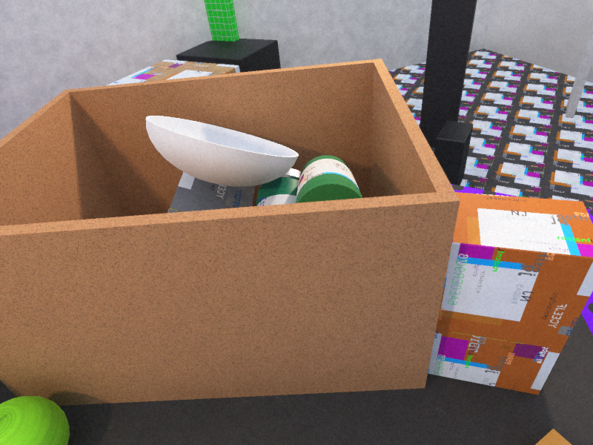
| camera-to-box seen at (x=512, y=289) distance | 30.3 centimetres |
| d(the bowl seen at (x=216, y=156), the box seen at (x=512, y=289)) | 26.5 centimetres |
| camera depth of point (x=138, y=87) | 49.8 centimetres |
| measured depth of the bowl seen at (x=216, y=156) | 36.0 centimetres |
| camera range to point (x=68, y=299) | 30.9 centimetres |
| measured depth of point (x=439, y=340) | 36.1 centimetres |
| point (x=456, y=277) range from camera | 31.1 centimetres |
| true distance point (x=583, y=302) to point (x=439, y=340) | 11.6 centimetres |
